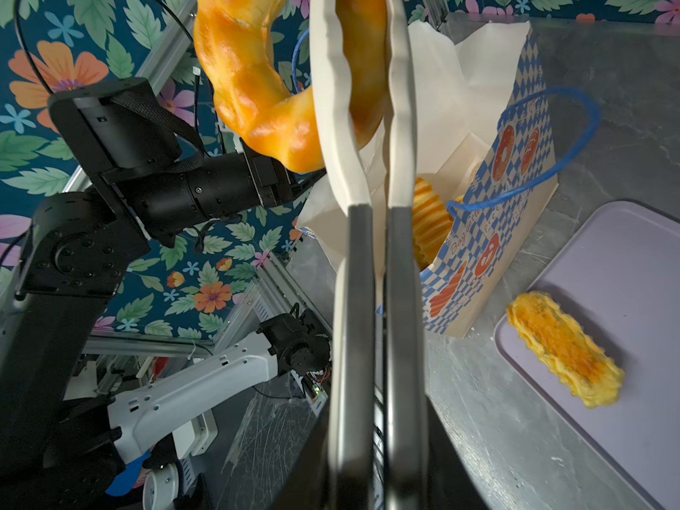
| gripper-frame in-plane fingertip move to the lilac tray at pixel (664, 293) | right by 0.361 m and down by 0.120 m |
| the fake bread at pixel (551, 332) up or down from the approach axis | down |
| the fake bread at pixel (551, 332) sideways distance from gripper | right by 0.226 m |
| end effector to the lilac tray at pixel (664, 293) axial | 0.226 m |
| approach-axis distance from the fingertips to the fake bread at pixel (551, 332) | 0.216 m |
